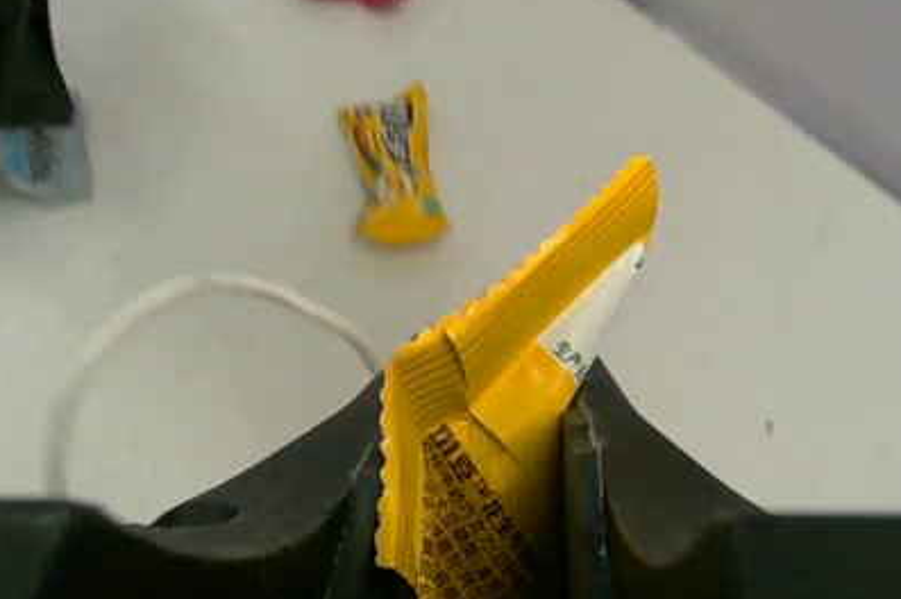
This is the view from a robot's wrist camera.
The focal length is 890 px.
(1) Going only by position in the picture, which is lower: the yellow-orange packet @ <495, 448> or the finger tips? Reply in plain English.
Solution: The yellow-orange packet @ <495, 448> is lower in the picture.
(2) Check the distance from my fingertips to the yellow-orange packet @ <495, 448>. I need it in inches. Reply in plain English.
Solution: The gap is 1.5 in.
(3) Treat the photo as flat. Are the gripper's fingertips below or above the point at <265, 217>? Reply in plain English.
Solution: In the photo, the gripper's fingertips are below the point at <265, 217>.
